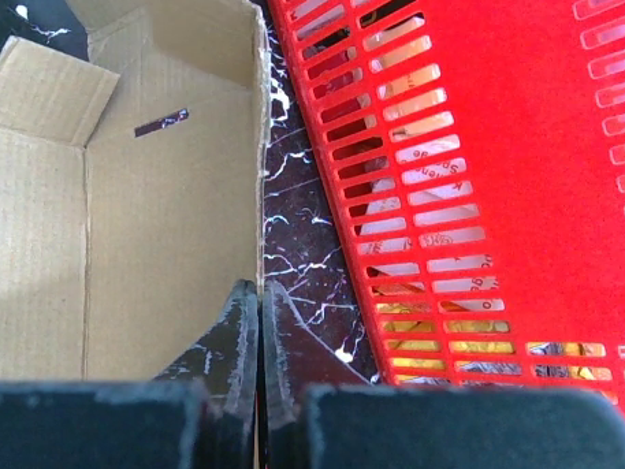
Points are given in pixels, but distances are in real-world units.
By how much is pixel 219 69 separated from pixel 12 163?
0.296 ft

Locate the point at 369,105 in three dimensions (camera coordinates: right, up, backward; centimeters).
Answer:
(3.8, 8.6, -36.1)

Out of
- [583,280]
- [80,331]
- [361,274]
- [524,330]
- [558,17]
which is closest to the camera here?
[80,331]

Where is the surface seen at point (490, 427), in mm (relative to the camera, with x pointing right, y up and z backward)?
(11, -12, -34)

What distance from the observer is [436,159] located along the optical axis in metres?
0.347

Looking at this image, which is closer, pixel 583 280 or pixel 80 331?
pixel 80 331

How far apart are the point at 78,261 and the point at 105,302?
0.022m

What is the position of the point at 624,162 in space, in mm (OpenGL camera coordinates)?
(162, 38, -290)

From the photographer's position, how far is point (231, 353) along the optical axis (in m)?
0.093

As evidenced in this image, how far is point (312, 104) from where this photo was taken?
385 millimetres

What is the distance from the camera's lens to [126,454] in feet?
0.102

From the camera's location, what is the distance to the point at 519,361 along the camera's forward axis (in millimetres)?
354

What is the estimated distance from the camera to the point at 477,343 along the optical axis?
1.209 ft

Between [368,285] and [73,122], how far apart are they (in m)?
0.249

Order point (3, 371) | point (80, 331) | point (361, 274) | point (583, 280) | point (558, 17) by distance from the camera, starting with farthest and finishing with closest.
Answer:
point (361, 274) > point (583, 280) > point (558, 17) > point (80, 331) > point (3, 371)

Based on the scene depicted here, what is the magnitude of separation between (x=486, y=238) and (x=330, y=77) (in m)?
0.149

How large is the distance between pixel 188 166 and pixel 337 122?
20.0 centimetres

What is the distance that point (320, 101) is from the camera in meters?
0.381

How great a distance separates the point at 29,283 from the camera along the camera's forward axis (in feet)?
0.643

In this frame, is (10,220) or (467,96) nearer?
(10,220)

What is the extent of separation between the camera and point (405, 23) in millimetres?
337

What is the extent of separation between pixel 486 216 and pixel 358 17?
0.151 metres

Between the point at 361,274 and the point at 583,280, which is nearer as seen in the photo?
the point at 583,280
